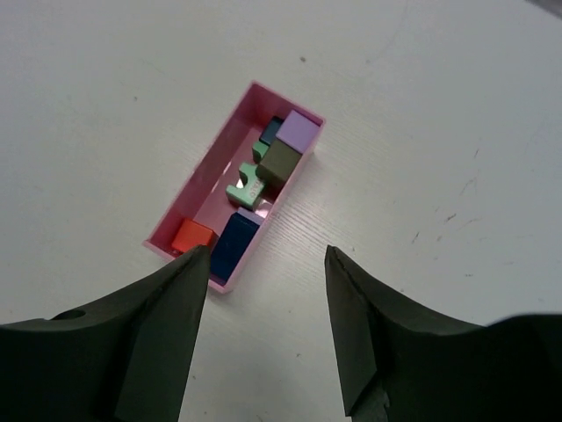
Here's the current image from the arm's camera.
Question: Looking at the dark olive cube at (x=277, y=164), how wide is it? Report lengths in centimetres. Just the number.
Answer: 2.8

Question: Looking at the lilac cube at (x=297, y=131), how wide is it? Report lengths in centimetres. Just the number.
Answer: 2.8

Question: Guess how far the lilac cube at (x=297, y=131) is from the lens. Report lengths in centimetres. Just the number.
Answer: 29.7

